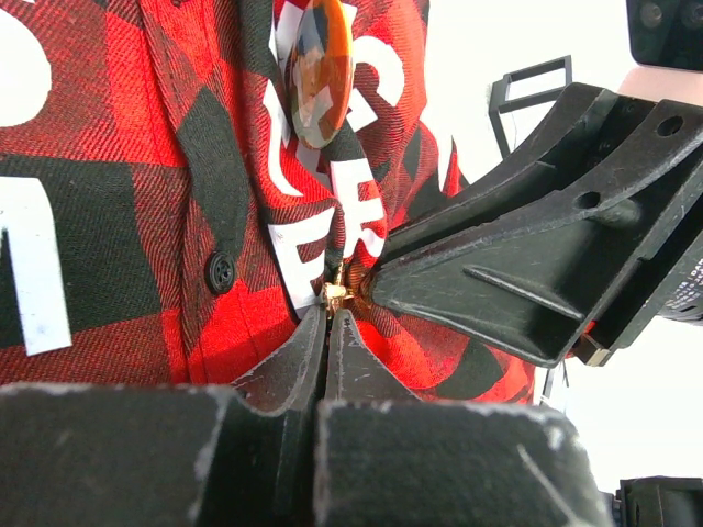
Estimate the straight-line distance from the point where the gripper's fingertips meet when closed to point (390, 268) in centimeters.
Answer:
2.6

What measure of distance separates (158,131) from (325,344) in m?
0.071

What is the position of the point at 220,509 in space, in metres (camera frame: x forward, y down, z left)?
(0.039, 0.022, 0.012)

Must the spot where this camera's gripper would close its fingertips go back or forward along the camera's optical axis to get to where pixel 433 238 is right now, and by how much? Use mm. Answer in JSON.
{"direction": "forward", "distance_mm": 25}

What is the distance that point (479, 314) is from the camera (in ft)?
0.532

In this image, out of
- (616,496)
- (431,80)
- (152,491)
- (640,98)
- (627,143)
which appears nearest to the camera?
(152,491)

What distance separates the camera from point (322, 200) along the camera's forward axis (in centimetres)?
14.0

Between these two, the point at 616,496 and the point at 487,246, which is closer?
the point at 487,246

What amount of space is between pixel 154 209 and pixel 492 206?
5.01 inches

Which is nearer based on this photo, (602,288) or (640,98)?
(602,288)

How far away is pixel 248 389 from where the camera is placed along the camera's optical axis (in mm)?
79

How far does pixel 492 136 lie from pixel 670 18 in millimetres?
291

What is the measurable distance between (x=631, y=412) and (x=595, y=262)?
65.2 cm

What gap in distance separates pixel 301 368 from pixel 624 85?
18.4cm

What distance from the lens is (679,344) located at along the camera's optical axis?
23.48 inches

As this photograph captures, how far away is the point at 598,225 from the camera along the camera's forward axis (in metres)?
0.149

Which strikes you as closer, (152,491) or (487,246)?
(152,491)

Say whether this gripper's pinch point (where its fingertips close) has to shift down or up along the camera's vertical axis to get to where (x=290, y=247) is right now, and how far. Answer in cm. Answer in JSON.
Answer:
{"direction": "up", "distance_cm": 2.4}

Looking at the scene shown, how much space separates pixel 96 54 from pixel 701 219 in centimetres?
18.7

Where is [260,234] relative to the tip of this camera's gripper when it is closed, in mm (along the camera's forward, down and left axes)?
(-10, -28, 23)

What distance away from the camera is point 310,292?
147 millimetres

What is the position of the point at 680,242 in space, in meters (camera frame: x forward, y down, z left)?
(0.148, -0.008, -0.115)

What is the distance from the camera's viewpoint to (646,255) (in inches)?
5.70

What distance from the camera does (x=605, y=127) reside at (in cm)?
17.0

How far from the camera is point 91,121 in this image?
0.099 m

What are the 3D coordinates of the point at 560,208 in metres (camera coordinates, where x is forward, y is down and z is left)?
(0.144, -0.020, -0.071)

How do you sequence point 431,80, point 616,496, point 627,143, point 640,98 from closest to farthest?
point 627,143 → point 640,98 → point 431,80 → point 616,496
